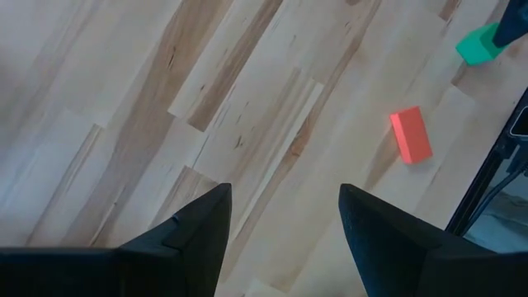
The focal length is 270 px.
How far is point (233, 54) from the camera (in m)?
0.284
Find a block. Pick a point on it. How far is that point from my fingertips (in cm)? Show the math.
Where the fingertips would meet: at (290, 197), depth ~ 11.0 cm
Block: at (406, 119), depth ~ 30.3 cm
Ahead = object depth - fingertip depth = 30.3 - 11.0 = 19.3 cm
Right of the fingertips ~ 15.0 cm
Down from the fingertips ~ -5.6 cm
Total distance = sqrt(ahead**2 + right**2 + down**2) = sqrt(19.3**2 + 15.0**2 + (-5.6)**2) = 25.1 cm
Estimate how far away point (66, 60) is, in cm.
26.1
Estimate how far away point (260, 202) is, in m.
0.300
